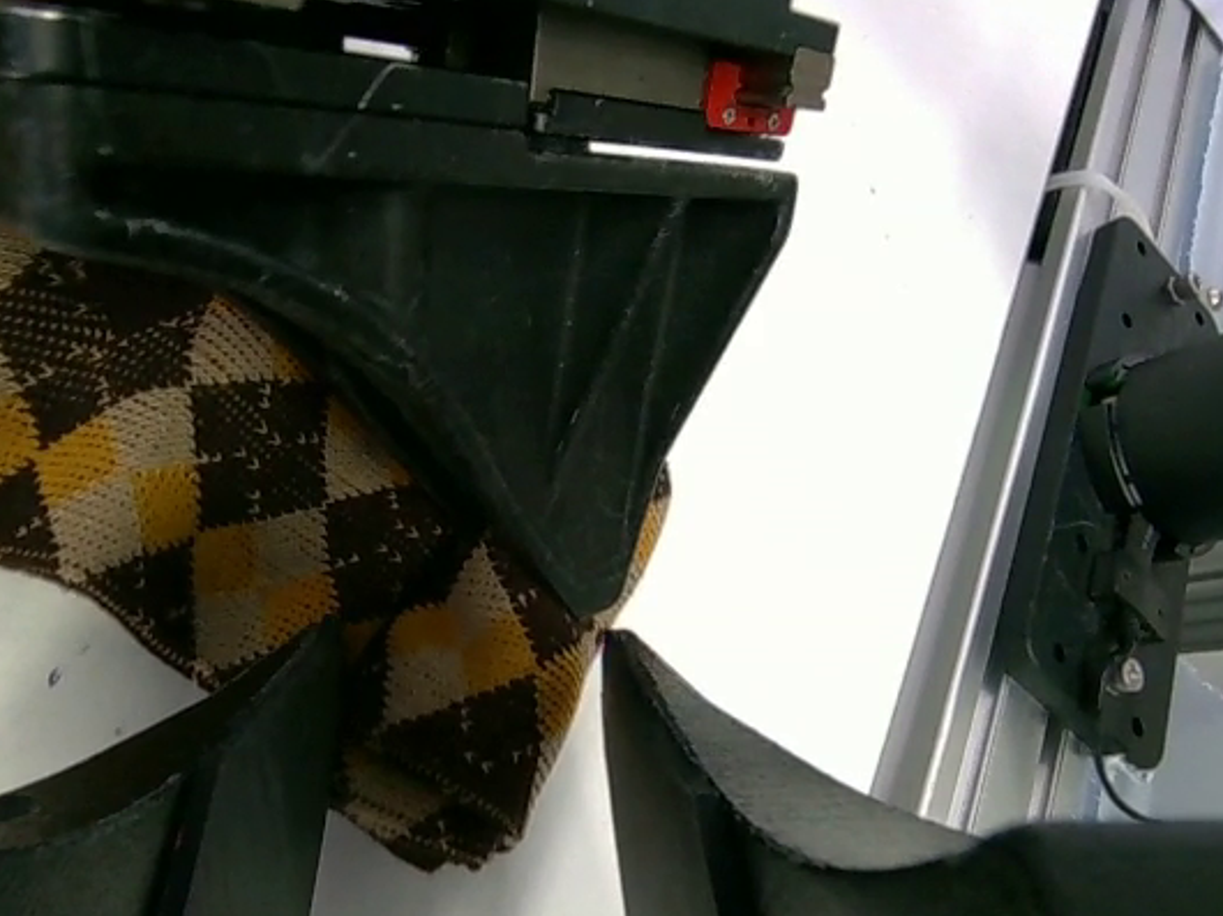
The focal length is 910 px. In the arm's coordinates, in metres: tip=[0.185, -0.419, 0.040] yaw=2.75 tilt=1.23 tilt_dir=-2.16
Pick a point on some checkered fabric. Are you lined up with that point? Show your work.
Checkered fabric: at (91, 428)
Spot straight below the gripper: (470, 646)
Error right in the image ≈ -0.062 m
Error up in the image ≈ 0.029 m
Image right, in the arm's axes = (cos(yaw), sin(yaw)) = (cos(2.75), sin(2.75)) = (-0.924, 0.382)
Image up, in the arm's axes = (-sin(yaw), cos(yaw)) = (-0.382, -0.924)
Move = error right × image right + error up × image up = -0.062 × (-0.924, 0.382) + 0.029 × (-0.382, -0.924) = (0.046, -0.050) m
Target = tip + move = (0.185, -0.419) + (0.046, -0.050) = (0.231, -0.469) m
Distance to move = √(0.046² + (-0.050)²) = 0.068 m
Lined up (within 0.02 m)? 0.068 ≥ 0.02, so no
